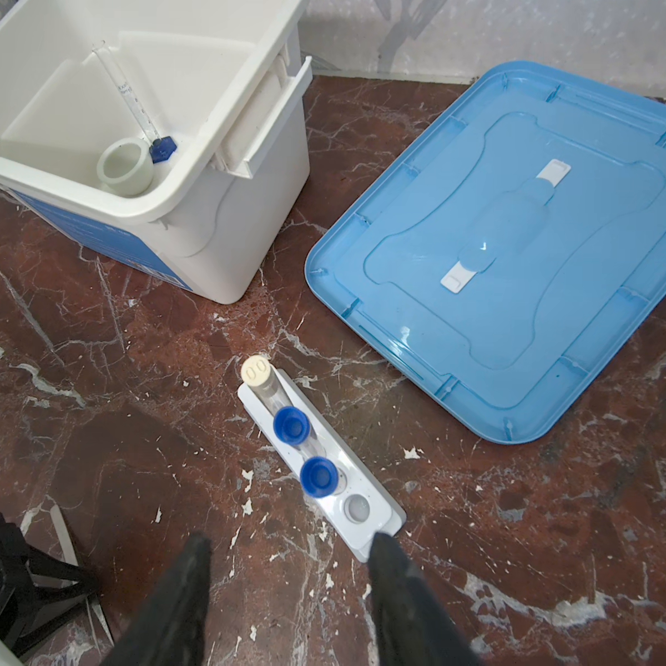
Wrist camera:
To center the blue lid at pixel (x=526, y=232) on the tool axis, the gripper moves 22.5 cm to the right and 1.2 cm up.
For the fingertips to be even with the blue lid at pixel (x=526, y=232), the arm must advance 28.2 cm.
